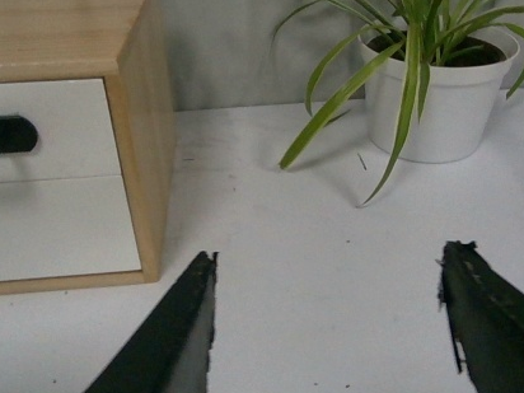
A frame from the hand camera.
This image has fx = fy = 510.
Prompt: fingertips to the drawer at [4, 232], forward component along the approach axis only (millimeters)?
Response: 238 millimeters

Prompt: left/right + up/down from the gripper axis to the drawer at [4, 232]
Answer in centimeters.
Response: left by 21.7 centimeters; down by 19.5 centimeters

